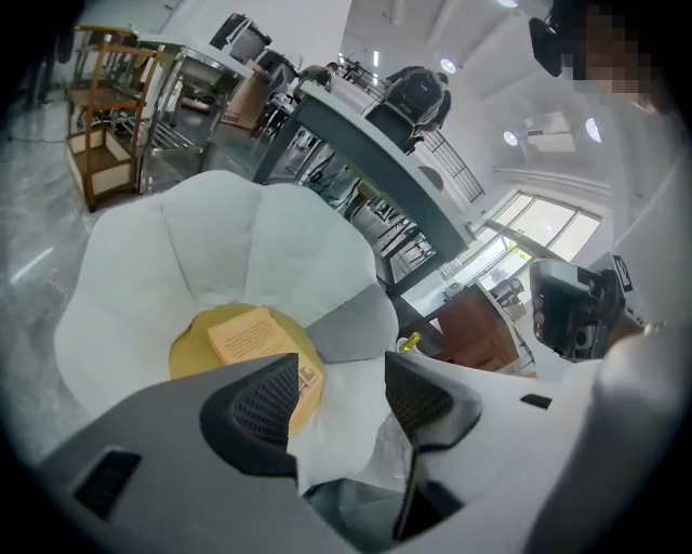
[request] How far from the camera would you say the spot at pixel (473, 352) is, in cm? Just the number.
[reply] 78.2
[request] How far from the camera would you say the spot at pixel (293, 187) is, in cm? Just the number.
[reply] 46.1
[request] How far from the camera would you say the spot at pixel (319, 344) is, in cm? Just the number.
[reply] 51.3
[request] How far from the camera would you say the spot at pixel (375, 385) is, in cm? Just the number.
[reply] 44.2
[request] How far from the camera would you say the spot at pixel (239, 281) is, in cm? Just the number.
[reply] 41.5
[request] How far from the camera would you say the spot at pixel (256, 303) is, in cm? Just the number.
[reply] 47.3
